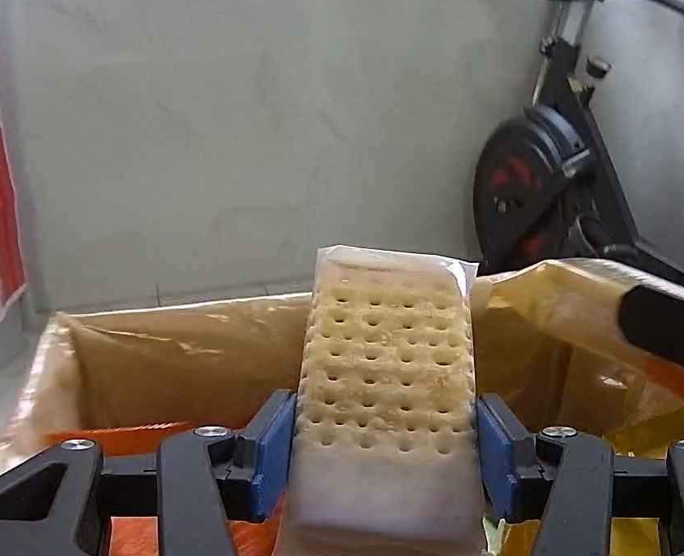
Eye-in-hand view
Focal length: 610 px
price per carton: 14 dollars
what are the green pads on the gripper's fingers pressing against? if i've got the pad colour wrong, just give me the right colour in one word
blue

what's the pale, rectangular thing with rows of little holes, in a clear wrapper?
a pack of crackers

What's the depth to the spot at (440, 519)? Answer in meters. Just the number.
0.12

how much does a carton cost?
14 dollars

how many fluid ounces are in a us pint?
there are 16 us fluid ounces in a us pint.

I want the one farther from the camera, the spot at (454, 116) or the spot at (677, 181).
spot at (454, 116)

For this photo, is the open cardboard box at (167, 338) or the exercise bike at (566, 199) closer to the camera?
open cardboard box

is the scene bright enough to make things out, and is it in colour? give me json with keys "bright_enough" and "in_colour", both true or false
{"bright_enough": true, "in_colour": true}

